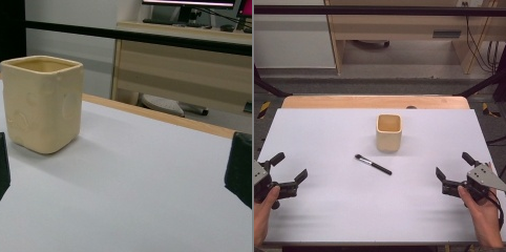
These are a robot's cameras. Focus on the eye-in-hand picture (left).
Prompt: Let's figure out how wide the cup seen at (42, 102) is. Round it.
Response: The width of the cup seen at (42, 102) is 10 centimetres.

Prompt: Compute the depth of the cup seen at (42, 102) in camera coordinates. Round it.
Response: The distance between the lens and the cup seen at (42, 102) is 25 centimetres.

